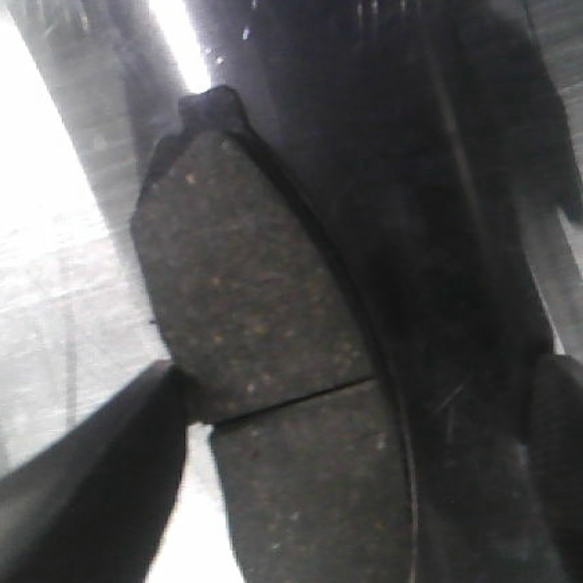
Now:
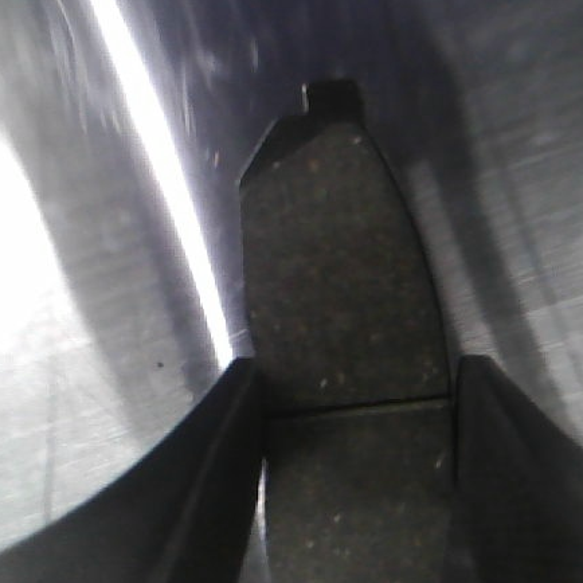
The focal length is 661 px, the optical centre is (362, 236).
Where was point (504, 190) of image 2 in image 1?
[580, 109]
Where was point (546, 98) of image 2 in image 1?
out of view
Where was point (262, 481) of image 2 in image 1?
on the gripper
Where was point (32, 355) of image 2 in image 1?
[2, 305]
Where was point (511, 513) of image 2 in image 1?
on the gripper
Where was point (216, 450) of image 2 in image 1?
on the gripper
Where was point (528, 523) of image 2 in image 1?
on the gripper
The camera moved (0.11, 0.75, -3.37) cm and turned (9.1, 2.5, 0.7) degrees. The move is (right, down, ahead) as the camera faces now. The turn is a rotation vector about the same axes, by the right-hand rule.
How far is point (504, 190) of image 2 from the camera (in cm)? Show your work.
In image 1: (580, 109)
Lens distortion: small
With the camera's turn undone = (580, 109) rotated by (-9.1, -2.5, -0.7) degrees = (544, 214)
Shift in x = 544 - 504 = 40 px
Pixels from centre = 544 - 362 = 182 px
Depth = (focal length * move right - pixels from centre * move ahead) / shift = (661 * 0.11 - 182 * (-3.37)) / 40 = (72.71 - (-613.34)) / 40 = 686.05 / 40 = 17.2 cm
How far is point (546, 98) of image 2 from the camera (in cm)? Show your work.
In image 1: out of view, so can't triangulate
Depth: about 17.2 cm
